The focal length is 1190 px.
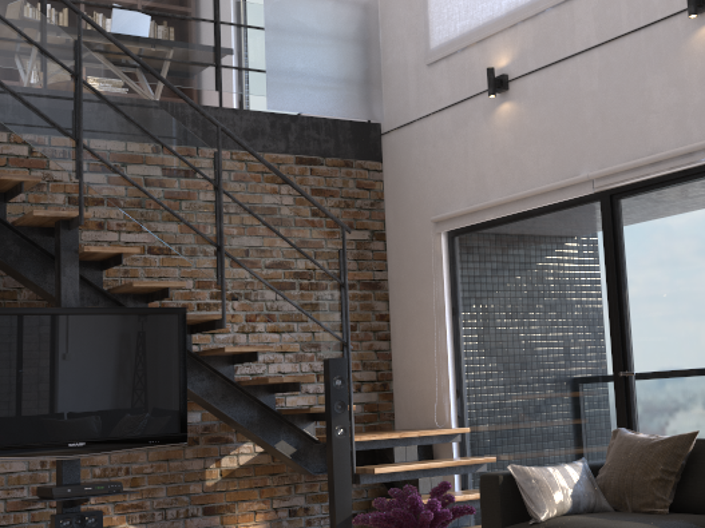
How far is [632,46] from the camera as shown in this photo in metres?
6.38

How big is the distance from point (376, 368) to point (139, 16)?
2874 millimetres

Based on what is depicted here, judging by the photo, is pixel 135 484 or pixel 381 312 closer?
pixel 135 484

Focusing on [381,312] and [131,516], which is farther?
[381,312]

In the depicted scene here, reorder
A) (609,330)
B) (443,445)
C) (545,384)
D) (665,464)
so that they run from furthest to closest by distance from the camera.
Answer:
(443,445) > (545,384) > (609,330) > (665,464)

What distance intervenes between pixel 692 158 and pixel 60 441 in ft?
11.7

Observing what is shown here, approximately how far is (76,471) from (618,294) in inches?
121

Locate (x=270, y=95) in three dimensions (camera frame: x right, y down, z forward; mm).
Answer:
(-553, -1154, 8166)

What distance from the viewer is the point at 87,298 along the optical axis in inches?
274

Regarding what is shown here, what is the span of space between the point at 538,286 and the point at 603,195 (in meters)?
0.80

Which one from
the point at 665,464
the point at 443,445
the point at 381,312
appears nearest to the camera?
the point at 665,464

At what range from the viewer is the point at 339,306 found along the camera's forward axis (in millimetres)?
7190

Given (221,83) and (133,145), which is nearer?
(133,145)

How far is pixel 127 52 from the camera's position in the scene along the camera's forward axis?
6.67 m

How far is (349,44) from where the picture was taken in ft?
28.0

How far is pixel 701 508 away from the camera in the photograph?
5178mm

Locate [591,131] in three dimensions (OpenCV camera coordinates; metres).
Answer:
(1.36, -0.76, 6.66)

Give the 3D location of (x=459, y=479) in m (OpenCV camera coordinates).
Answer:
(0.70, 1.41, 7.78)

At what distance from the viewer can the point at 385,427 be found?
8.37 m

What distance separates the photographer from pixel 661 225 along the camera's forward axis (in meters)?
6.28

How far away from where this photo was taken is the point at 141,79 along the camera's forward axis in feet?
25.9

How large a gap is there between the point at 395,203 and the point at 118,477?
2649 millimetres

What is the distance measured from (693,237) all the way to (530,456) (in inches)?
73.3
